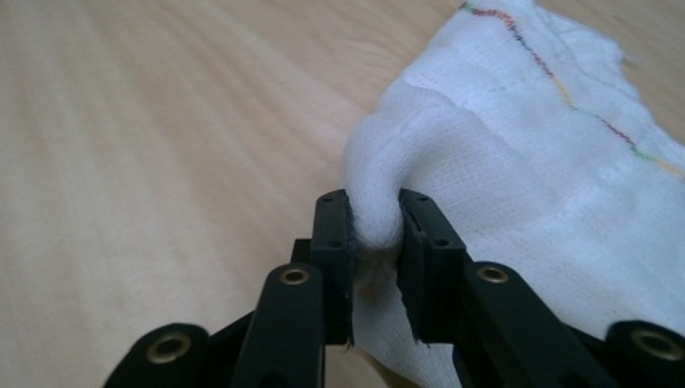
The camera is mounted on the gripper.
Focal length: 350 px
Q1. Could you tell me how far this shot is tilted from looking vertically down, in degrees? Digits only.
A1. 27

